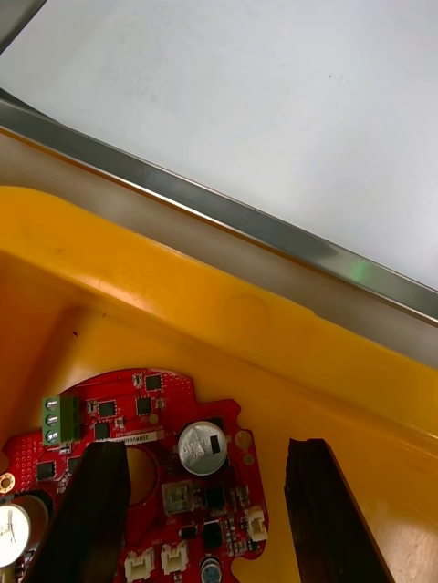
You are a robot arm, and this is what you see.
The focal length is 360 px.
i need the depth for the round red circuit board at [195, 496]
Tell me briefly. I'd say 12.2 cm.
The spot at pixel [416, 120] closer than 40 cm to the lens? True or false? true
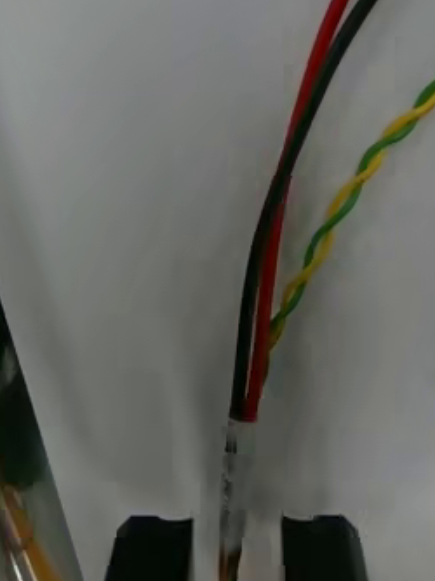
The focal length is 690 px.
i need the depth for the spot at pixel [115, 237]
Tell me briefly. I'd say 9.8 cm.
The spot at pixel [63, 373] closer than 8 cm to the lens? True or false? false
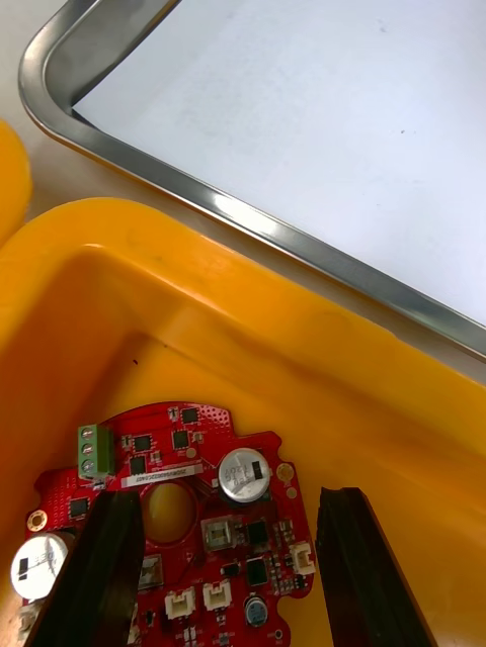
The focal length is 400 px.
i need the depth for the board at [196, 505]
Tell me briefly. I'd say 13.4 cm.
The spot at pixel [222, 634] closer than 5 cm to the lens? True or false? false
